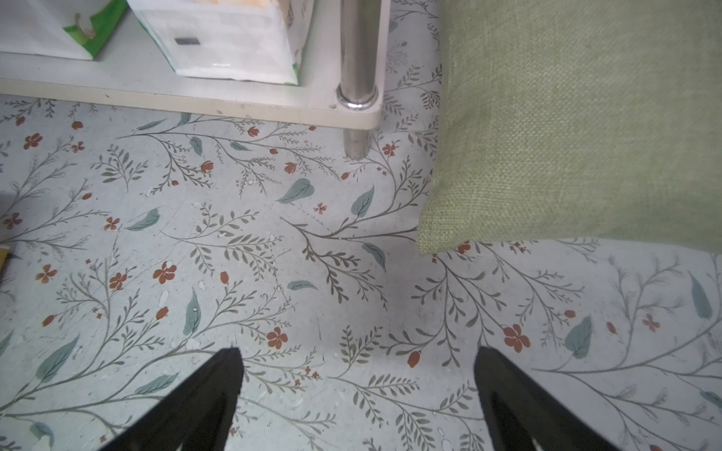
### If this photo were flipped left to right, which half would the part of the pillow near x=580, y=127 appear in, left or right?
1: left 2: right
1

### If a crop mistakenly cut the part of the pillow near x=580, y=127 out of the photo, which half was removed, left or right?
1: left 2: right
2

